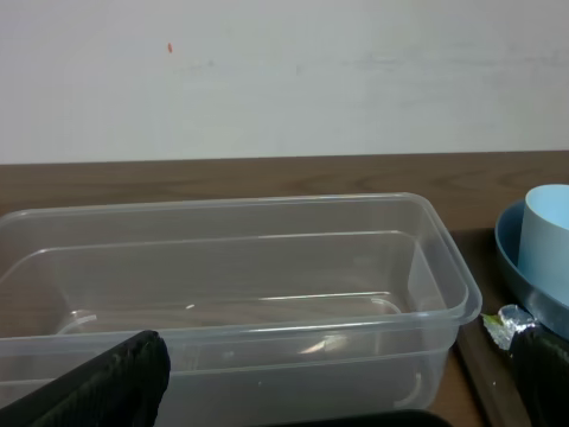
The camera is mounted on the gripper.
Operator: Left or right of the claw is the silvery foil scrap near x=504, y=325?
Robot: Right
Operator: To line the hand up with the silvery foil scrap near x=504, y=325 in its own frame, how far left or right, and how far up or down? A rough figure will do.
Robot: 13 centimetres right, then 13 centimetres down
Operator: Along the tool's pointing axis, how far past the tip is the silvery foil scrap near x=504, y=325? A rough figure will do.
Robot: 15 centimetres
